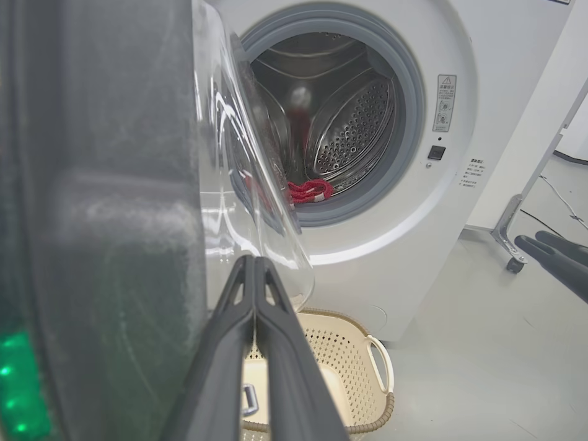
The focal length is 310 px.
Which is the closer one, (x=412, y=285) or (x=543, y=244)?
(x=543, y=244)

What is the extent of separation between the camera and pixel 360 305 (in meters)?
0.626

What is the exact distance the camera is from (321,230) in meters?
0.550

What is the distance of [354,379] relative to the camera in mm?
557

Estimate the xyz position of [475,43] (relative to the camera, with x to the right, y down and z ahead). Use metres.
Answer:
(0.222, -0.218, 0.389)

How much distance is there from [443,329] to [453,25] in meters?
0.675

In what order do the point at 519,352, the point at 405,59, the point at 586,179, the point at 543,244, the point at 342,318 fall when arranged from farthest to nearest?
the point at 586,179
the point at 519,352
the point at 342,318
the point at 405,59
the point at 543,244

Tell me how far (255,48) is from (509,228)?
1.211 m

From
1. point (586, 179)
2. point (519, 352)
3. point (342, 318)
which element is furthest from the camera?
point (586, 179)

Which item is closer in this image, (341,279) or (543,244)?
(543,244)

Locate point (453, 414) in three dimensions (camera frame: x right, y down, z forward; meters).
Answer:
(0.299, 0.365, 0.606)

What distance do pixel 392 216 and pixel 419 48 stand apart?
0.252 metres

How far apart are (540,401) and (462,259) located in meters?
0.493

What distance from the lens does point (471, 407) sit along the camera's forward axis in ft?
2.058

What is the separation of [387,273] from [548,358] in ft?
1.768

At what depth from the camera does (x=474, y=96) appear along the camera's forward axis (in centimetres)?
42.9

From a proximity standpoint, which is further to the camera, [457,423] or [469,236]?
[469,236]

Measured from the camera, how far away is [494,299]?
94.2 cm

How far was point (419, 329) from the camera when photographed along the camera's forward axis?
0.777 m

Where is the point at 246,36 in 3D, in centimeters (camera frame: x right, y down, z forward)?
(-6.2, -23.9, 38.5)

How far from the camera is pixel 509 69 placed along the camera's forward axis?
1.334 feet

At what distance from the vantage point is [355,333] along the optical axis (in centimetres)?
56.5

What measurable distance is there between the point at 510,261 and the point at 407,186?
2.755ft
